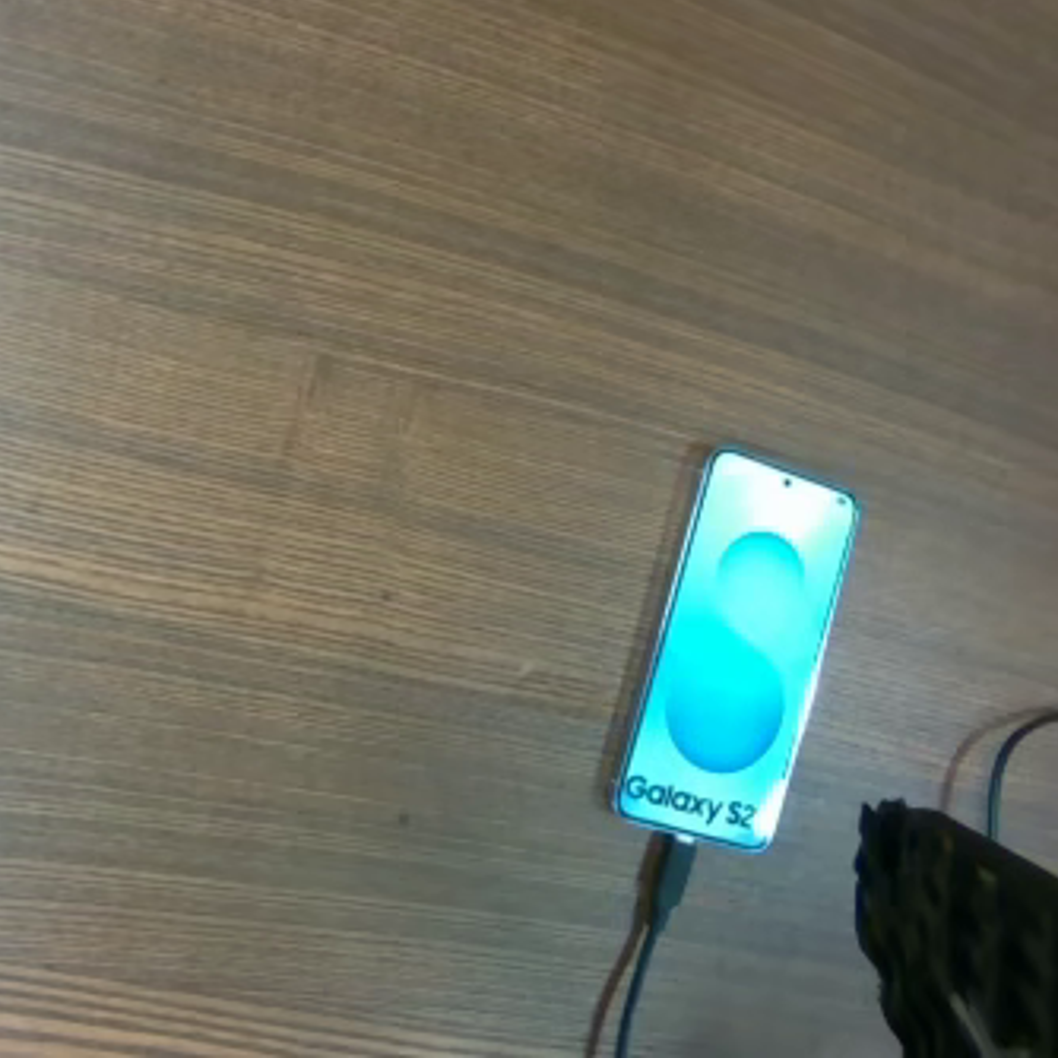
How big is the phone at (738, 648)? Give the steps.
Actual size ≈ 14.5 cm
Opposite edges: (687, 833), (789, 470)
Size in the image = sqrt((789 - 687)^2 + (833 - 470)^2) = 377 px
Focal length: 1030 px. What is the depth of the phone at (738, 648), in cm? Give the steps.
Depth = focal length * actual size / size in the image = 1030 * 14.5 / 377 = 39.6 cm
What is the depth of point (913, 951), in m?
0.090
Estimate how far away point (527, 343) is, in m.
0.382
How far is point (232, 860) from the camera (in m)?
0.350
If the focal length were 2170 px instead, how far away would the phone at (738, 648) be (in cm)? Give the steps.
Depth = focal length * actual size / size in the image = 2170 * 14.5 / 377 = 83.5 cm
